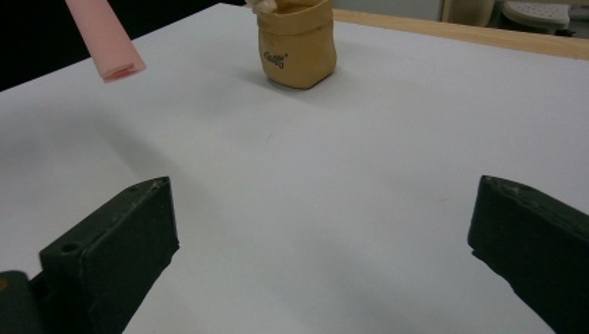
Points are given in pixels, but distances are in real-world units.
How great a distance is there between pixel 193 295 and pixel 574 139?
0.271m

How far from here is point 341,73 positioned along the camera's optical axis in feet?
1.090

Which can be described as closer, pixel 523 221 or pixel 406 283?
pixel 523 221

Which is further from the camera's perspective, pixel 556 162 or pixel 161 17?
pixel 161 17

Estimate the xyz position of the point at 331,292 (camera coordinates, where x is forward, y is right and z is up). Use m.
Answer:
(0.160, 0.020, -0.067)

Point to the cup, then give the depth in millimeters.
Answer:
(297,48), 285 millimeters

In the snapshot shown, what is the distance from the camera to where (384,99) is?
28.2 cm

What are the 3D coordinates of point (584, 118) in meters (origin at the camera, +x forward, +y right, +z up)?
(0.221, 0.214, 0.035)

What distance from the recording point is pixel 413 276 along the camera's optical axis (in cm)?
15.9

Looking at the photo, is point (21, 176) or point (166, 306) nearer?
point (166, 306)

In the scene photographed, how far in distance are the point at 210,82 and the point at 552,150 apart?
337mm

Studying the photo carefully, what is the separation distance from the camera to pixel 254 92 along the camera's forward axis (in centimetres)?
33.2

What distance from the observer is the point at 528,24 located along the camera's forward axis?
147.2 centimetres

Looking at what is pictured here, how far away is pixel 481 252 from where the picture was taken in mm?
87

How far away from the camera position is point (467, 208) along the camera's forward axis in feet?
0.602

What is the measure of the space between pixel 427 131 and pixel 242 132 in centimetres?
15.9

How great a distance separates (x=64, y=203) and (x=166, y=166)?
86 mm

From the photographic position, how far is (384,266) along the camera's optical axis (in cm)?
16.6
